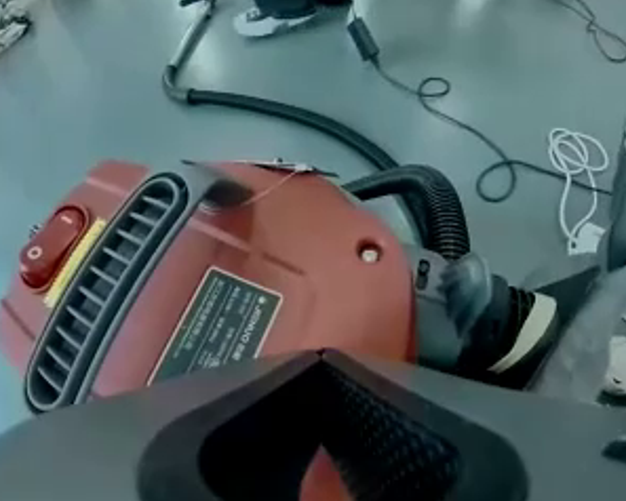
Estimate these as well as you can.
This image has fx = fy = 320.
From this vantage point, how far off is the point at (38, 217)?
73.3 cm.
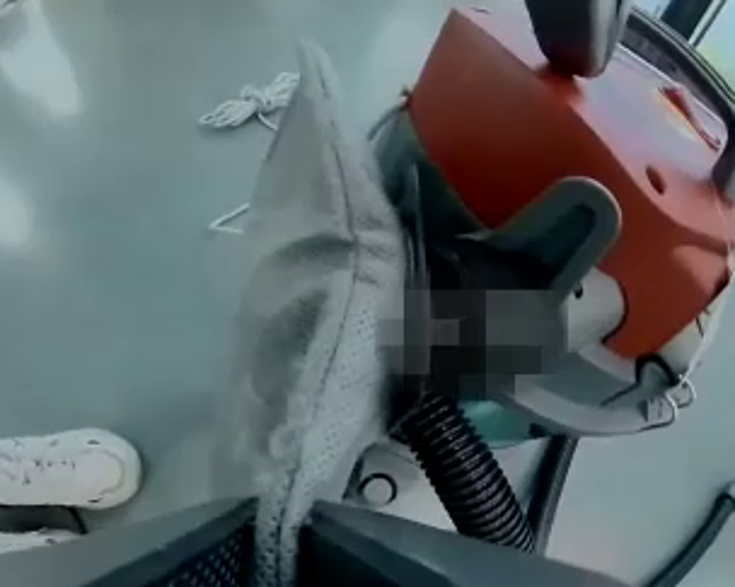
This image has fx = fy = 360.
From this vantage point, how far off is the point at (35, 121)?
59.6 cm.
